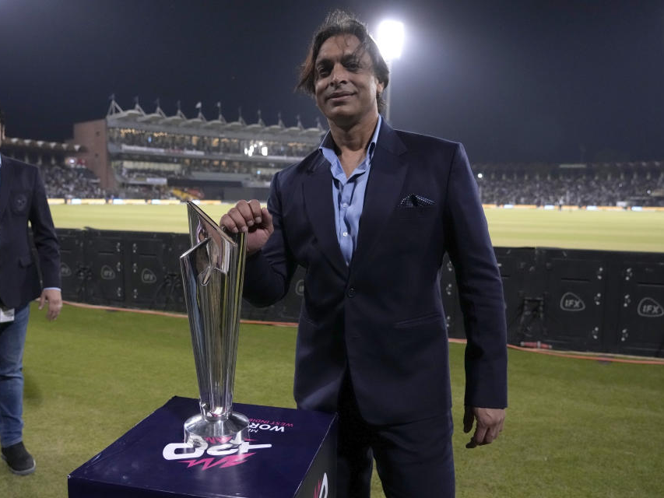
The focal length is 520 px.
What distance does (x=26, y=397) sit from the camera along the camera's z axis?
14.9 ft

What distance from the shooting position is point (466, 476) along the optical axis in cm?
335

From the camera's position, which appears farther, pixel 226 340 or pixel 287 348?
pixel 287 348

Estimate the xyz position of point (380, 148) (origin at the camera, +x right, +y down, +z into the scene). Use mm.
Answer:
(154, -322, 1681)

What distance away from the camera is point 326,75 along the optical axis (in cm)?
167

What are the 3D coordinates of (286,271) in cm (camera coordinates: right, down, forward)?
(-16, 8, 184)

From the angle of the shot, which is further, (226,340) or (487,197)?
(487,197)

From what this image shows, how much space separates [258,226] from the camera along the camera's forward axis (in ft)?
4.47

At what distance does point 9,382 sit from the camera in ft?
10.5

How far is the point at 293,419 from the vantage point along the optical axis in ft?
4.19

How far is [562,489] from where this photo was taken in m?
3.23

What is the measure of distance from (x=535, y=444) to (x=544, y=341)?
8.89 feet

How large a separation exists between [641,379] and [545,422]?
1.72 meters

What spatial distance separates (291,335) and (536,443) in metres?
3.48

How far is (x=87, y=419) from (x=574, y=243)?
15150mm

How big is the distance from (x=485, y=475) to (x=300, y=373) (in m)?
2.17

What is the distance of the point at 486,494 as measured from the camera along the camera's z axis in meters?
3.15

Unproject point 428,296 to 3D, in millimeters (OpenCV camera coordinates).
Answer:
(306, 150, 1677)

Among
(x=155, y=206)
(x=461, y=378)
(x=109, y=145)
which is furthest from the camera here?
(x=109, y=145)

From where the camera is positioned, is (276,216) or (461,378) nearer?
(276,216)

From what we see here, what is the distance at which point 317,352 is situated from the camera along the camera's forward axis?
1739 millimetres

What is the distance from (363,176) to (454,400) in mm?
3491

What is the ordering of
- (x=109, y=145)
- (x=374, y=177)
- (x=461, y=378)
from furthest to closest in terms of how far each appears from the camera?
(x=109, y=145), (x=461, y=378), (x=374, y=177)
